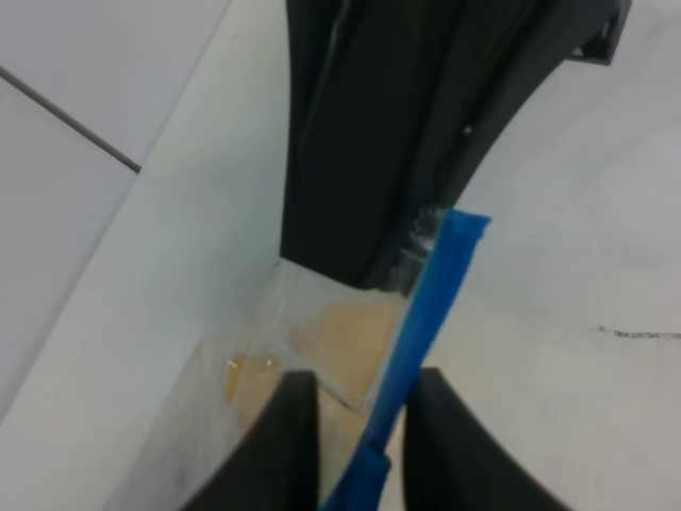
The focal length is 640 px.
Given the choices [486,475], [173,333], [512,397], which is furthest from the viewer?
[173,333]

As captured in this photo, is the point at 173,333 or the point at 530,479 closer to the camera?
the point at 530,479

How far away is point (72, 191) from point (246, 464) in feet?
1.371

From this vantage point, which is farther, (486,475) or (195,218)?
(195,218)

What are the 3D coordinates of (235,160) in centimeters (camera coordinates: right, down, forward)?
(-7.8, -7.0, 45.7)

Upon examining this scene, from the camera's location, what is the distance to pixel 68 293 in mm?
473

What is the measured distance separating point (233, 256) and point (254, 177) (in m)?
0.059

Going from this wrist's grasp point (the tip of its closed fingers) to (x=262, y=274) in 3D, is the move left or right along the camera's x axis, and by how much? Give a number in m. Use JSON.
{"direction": "left", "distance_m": 0.055}

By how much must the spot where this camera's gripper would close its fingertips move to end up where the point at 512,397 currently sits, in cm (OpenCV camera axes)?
(7.1, 3.2, 16.6)

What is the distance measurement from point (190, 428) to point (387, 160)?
31.3cm

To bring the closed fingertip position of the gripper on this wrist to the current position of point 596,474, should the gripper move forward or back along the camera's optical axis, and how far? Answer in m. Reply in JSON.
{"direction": "forward", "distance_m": 0.133}

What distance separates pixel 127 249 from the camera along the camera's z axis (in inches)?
18.58

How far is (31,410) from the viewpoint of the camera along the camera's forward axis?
0.444m

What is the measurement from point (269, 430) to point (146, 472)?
1.009 ft

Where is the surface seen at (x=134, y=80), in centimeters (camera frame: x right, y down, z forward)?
(-15.6, -13.2, 48.0)

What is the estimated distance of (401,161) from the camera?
9.4 cm

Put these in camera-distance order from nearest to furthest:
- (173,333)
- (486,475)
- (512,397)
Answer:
1. (486,475)
2. (512,397)
3. (173,333)

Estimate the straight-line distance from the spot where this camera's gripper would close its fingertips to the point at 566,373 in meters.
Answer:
0.184

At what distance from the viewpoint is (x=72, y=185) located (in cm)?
45.8

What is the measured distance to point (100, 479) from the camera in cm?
38.5

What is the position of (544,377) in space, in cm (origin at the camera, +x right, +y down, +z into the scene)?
(8.7, 5.2, 28.6)

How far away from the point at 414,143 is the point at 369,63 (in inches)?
0.54

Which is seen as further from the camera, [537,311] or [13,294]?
[13,294]

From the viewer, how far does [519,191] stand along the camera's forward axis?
34.0cm

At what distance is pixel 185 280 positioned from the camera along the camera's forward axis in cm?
42.8

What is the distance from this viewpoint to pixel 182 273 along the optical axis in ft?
1.419

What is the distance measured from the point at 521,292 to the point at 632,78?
12.7cm
